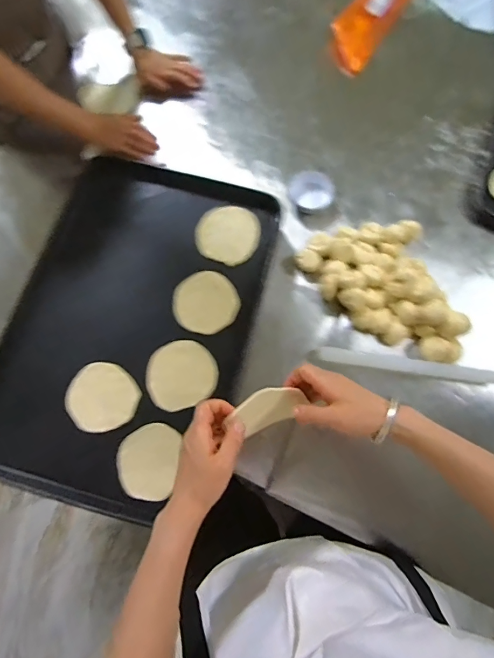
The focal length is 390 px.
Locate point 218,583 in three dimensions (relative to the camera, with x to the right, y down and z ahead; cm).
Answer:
(-4.1, 36.1, 57.2)

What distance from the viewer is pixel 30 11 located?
725 mm

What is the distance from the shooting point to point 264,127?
2.746 ft

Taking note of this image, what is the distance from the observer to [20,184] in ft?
2.533

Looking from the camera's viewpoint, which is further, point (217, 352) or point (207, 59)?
point (207, 59)

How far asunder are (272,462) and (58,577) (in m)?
1.007

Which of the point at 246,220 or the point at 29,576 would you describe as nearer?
the point at 246,220

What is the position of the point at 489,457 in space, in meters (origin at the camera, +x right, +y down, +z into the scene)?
(0.257, 0.136, 0.424)

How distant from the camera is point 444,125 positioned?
0.854 meters

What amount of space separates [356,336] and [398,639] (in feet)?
1.555

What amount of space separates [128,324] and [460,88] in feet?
2.876

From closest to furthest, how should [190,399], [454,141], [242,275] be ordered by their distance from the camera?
[190,399] < [242,275] < [454,141]

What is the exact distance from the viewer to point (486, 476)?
1.359 feet

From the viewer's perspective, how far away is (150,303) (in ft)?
2.549

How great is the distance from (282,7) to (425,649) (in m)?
1.217

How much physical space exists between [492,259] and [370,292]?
0.920ft

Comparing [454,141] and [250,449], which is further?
[454,141]

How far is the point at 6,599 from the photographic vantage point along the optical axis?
3.995ft

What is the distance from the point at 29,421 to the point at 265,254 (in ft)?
1.591

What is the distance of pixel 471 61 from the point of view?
827 millimetres

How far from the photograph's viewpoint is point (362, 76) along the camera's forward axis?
2.931 feet

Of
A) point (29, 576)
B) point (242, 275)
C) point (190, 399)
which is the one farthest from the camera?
point (29, 576)

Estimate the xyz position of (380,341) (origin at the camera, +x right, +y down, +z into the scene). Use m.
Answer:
(0.245, 0.021, 0.724)
